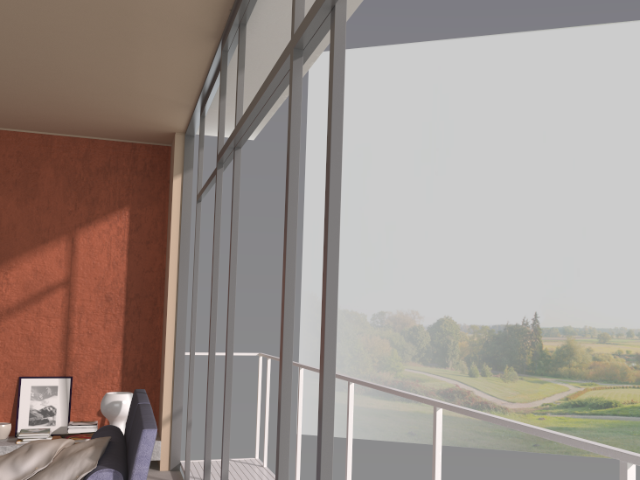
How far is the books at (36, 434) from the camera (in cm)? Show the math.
Edges: (16, 436), (50, 434)
Actual size ≈ 30.9 cm
Size in pixels = √((50 - 16)² + (436 - 434)²) = 34 px
Focal length ≈ 780 px
Distance = focal length · actual size / size in pixels = 780 · 30.9 / 34 = 708.9 cm
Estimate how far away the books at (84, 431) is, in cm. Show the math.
Edges: (67, 430), (96, 430)
Actual size ≈ 26.4 cm
Size in pixels = 96 - 67 = 29 px
Distance = focal length · actual size / size in pixels = 780 · 26.4 / 29 = 710.1 cm
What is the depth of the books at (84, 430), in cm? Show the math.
Edges: (67, 430), (96, 429)
Actual size ≈ 27.1 cm
Size in pixels = √((96 - 67)² + (430 - 429)²) = 29 px
Distance = focal length · actual size / size in pixels = 780 · 27.1 / 29 = 728.9 cm
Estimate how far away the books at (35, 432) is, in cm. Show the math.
Edges: (16, 433), (50, 433)
Actual size ≈ 30.5 cm
Size in pixels = 50 - 16 = 34 px
Distance = focal length · actual size / size in pixels = 780 · 30.5 / 34 = 699.7 cm
